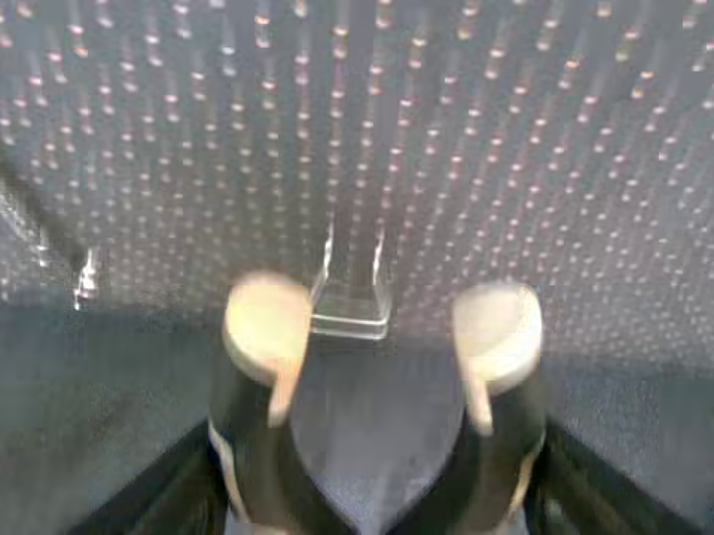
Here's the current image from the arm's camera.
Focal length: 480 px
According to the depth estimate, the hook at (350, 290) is 13.6 in from the camera.
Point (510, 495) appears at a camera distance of 3.4 in.
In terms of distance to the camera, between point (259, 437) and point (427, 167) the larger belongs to point (427, 167).
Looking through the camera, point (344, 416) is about 13.0 in away.
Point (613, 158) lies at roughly 7.9 in from the camera.
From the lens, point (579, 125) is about 7.3 in away.
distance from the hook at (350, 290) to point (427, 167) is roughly 5.8 in
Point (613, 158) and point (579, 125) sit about 1.1 in from each other.
